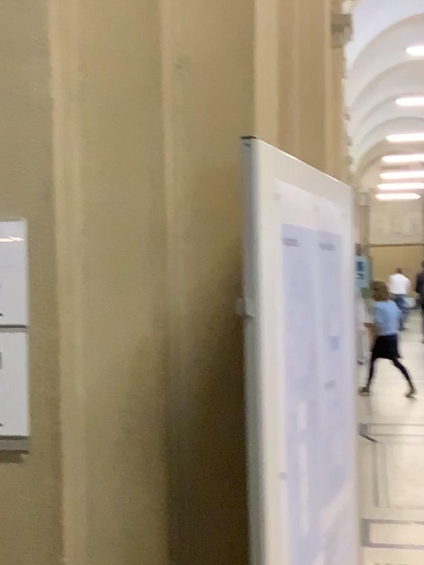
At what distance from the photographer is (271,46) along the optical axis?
231 centimetres

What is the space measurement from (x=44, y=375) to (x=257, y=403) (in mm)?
443

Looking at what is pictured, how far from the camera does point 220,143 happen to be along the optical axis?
2.18m

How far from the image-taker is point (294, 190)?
2.13 m

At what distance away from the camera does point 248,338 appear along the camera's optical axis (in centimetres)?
171

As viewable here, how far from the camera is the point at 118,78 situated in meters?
2.03

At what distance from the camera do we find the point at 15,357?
1.90 m

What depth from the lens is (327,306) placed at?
2358 millimetres

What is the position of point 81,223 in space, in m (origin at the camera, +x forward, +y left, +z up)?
(1.98, 0.26, 0.12)

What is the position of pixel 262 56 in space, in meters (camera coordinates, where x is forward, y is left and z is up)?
(2.23, -0.11, 0.51)

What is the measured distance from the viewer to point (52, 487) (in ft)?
6.21

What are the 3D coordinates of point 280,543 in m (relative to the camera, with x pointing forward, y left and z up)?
(1.77, -0.12, -0.47)

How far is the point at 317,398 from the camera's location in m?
2.24
